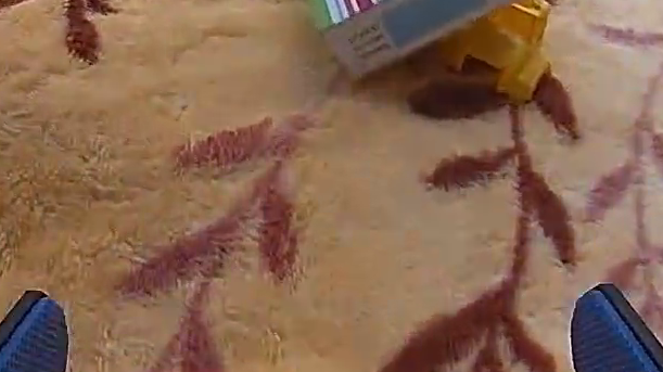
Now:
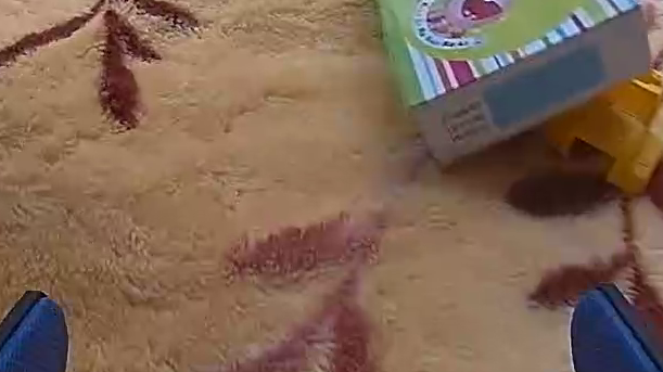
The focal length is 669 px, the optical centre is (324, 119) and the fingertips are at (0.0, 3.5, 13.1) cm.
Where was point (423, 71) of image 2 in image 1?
[332, 2]
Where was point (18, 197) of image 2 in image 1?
[1, 121]
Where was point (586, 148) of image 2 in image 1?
[477, 63]
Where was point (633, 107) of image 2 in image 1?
[516, 28]
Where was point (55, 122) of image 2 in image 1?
[29, 61]
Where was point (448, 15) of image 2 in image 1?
out of view
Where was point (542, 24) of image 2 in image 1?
out of view
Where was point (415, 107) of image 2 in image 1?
[325, 31]
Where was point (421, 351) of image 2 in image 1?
[336, 224]
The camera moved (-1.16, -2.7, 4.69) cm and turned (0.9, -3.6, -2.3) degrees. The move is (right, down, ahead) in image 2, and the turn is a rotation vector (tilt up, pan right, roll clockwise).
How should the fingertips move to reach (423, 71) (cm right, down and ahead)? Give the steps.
Same point in image 1: (332, 2)
Lens distortion: small
Without the rotation = (332, 2) rotated by (-0.9, 3.6, 2.3) degrees = (379, 14)
Shift in y = 14 - 71 = -57 px
Pixels from centre = 14 - 119 = -105 px
Depth = (focal length × move down - pixels from centre × move ahead) / shift = (669 × (-2.7) - (-105) × 4.69) / (-57) = (-1806.3 - (-492.45)) / (-57) = -1313.85 / (-57) = 23.0 cm
Right of the camera = (x - centre x) × depth / focal length = (423 - 324) × 23.0 / 669 = 3.4 cm
Down from the camera = (y - centre y) × depth / focal length = (71 - 119) × 23.0 / 669 = -1.7 cm
Offset = (right, down, depth) - fingertips = (3.4, -1.7, 23.0) - (0.0, 3.5, 13.1) = (3.4, -5.2, 9.9) cm
Between the fingers? no
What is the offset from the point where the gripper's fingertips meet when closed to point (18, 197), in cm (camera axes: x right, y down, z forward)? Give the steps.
Same point in image 1: (1, 121)
Lens distortion: too large to triangulate
Depth by eye ≈ 21.4 cm
Right of the camera ≈ -10.6 cm
Down from the camera ≈ 2.7 cm
Offset = (right, down, depth) - fingertips = (-10.6, 2.7, 21.4) - (0.0, 3.5, 13.1) = (-10.6, -0.8, 8.3) cm
Between the fingers? no
